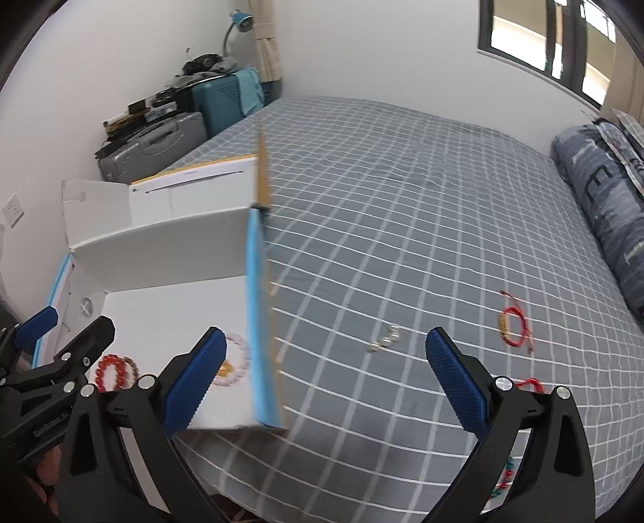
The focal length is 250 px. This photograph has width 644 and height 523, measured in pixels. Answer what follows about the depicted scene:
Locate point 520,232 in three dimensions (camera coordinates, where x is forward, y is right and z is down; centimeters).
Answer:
(46.7, 46.3, -7.3)

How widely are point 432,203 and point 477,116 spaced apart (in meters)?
0.74

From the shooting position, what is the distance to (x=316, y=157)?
0.68 metres

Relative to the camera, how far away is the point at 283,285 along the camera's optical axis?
0.35 m

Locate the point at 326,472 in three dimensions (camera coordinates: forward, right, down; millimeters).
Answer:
(184, -3, 213)

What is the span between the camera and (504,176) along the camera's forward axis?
2.141 ft

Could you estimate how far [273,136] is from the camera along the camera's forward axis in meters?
0.79

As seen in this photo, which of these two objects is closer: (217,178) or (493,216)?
(217,178)

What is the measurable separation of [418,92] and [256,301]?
1142 millimetres

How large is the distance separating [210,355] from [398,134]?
0.93 meters

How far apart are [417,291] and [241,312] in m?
0.25

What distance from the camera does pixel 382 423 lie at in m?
0.22

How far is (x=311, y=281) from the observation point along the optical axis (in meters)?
0.35

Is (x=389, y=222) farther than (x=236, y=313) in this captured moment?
Yes

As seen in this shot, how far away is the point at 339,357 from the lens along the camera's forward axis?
279 millimetres

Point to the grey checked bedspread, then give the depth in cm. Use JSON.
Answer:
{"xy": [402, 200], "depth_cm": 52.2}

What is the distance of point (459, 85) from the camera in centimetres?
76.2

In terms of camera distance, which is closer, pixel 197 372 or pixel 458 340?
pixel 197 372
